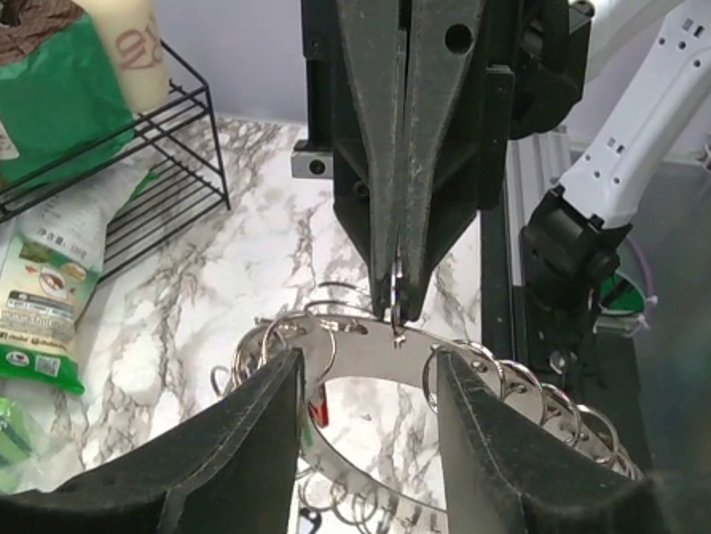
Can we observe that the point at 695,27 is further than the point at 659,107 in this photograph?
No

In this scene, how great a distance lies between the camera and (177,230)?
720mm

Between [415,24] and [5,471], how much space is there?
1.540 ft

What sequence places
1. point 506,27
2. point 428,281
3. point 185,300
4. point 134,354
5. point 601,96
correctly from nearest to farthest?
point 428,281 < point 506,27 < point 134,354 < point 185,300 < point 601,96

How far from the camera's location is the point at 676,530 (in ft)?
0.099

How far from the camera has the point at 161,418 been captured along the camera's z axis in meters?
0.575

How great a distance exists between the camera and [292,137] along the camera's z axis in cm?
84.0

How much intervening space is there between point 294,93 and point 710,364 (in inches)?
24.61

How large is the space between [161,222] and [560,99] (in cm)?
52.3

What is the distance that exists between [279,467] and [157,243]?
0.629m

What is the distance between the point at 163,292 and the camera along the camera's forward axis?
0.667 m

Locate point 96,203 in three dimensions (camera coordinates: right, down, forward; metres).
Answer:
(-0.251, -0.061, 0.623)

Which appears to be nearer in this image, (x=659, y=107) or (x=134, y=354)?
(x=659, y=107)

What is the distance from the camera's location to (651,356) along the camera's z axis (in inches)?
25.08

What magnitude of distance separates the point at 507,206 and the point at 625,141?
269 mm

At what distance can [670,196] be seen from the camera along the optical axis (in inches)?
31.33

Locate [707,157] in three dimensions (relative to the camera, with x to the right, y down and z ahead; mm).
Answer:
(488, -153, 838)

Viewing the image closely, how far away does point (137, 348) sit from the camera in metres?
0.623

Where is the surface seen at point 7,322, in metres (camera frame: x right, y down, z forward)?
(-0.295, 0.048, 0.544)

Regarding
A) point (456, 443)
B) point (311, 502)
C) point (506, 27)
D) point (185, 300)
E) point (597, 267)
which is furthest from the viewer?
point (185, 300)

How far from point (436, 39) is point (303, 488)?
0.445 metres

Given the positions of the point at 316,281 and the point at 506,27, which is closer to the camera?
the point at 506,27

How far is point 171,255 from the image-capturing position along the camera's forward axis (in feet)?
2.297
